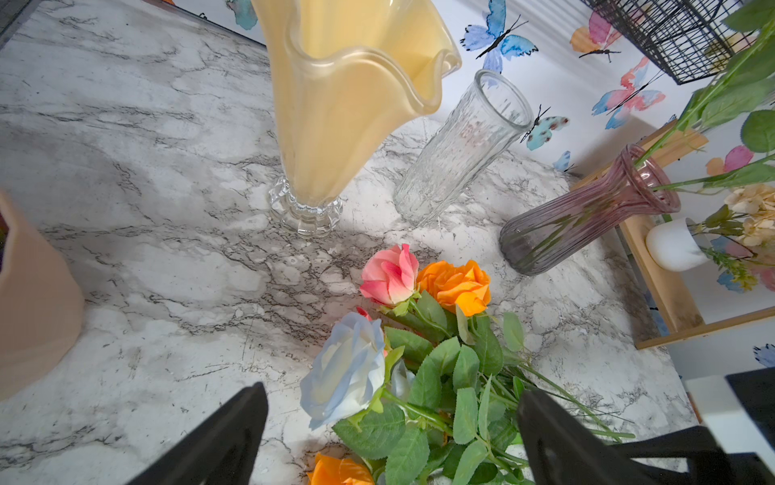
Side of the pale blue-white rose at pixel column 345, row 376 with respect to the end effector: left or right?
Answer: The answer is left.
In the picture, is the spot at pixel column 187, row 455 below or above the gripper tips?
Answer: In the picture, the spot at pixel column 187, row 455 is below the gripper tips.
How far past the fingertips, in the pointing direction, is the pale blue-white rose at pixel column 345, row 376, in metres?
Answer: Roughly 0.063 m ahead of the tips.
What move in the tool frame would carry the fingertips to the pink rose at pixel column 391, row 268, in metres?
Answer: In the end effector's frame, the offset from the fingertips to the pink rose at pixel column 391, row 268 is 0.001 m right, 0.047 m down and 0.162 m forward.
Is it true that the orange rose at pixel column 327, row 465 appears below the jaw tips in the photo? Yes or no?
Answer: Yes.
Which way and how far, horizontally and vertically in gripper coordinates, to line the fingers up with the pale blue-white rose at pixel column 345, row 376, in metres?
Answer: Go 0.030 m left and 0.065 m down.
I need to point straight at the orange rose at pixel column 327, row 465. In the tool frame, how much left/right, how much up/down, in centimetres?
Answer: The gripper should go 5.2 cm left and 16.0 cm down.
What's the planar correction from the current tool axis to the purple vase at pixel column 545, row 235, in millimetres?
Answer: To line the gripper up with the purple vase at pixel column 545, row 235 in its own frame, it should move 232 mm right and 81 mm down.
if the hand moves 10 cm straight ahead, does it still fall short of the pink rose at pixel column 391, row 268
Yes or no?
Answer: yes
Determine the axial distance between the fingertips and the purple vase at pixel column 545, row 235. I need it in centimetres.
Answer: Close to 31.0 cm.
